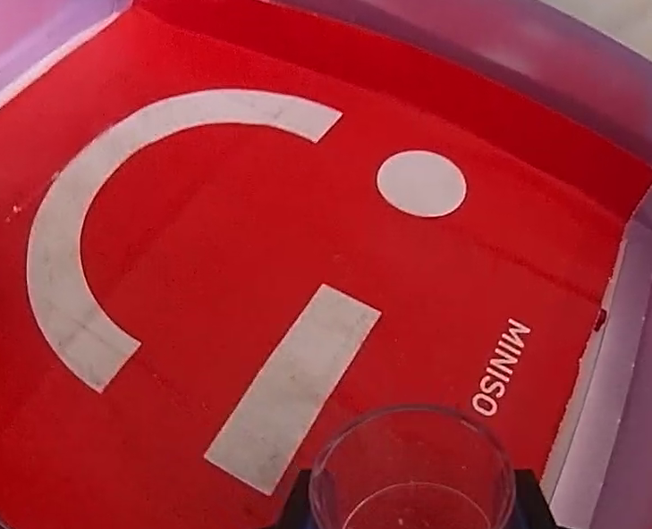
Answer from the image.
[INFO] the surface at (167, 185) z-depth: 18.5 centimeters.
[INFO] the surface at (402, 349) distance from viewpoint: 15.6 centimeters.
[INFO] real distance the surface at (264, 210) to the surface at (270, 190): 0.9 centimeters.
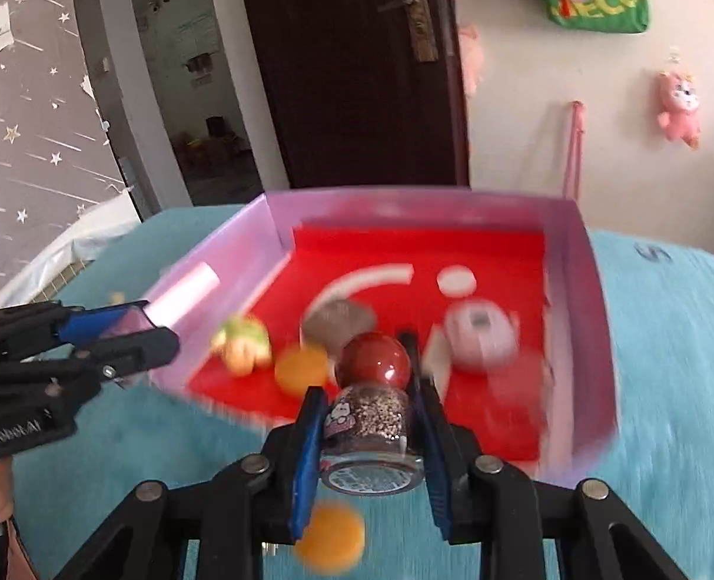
[INFO] the glitter bottle at (369, 420) z-depth: 9.8 centimeters.
[INFO] the surface at (465, 53) distance from viewpoint: 87.1 centimeters.
[INFO] real distance the glitter bottle at (369, 420) to the surface at (369, 82): 102.9 centimeters.
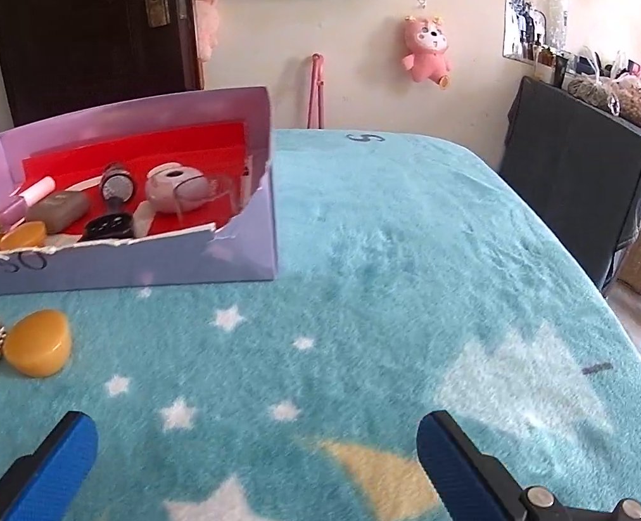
[INFO] the block at (40, 349) z-depth: 13.7 centimeters.
[INFO] the surface at (478, 151) distance from viewpoint: 136.9 centimeters.
[INFO] real distance the surface at (337, 84) to the block at (40, 349): 124.9 centimeters.
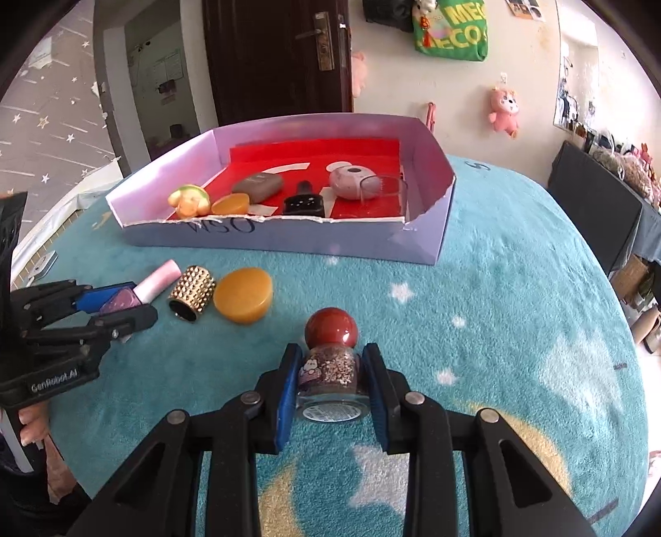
[INFO] the small glitter bottle at (331, 371) z-depth: 9.1 centimeters.
[INFO] the surface at (458, 302) distance from viewpoint: 14.4 centimeters.
[INFO] real distance the surface at (147, 178) to the small glitter bottle at (331, 371): 30.1 centimeters.
